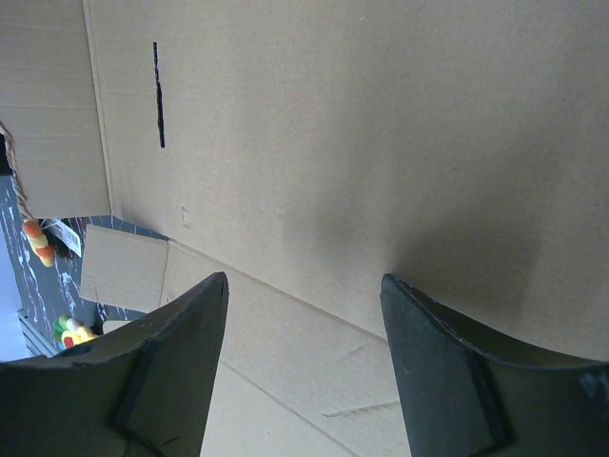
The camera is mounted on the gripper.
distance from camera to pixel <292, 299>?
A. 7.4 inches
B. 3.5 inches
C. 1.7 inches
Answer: A. 7.4 inches
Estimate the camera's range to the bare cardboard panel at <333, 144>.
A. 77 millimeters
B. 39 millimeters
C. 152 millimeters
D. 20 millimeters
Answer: C. 152 millimeters
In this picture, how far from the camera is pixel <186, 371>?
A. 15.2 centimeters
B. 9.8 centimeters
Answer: B. 9.8 centimeters
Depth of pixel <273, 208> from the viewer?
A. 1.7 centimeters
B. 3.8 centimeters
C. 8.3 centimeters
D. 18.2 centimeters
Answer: D. 18.2 centimeters
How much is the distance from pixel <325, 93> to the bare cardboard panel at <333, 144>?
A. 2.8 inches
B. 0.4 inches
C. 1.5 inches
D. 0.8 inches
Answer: D. 0.8 inches
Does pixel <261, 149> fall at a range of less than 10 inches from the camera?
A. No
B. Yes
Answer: B. Yes
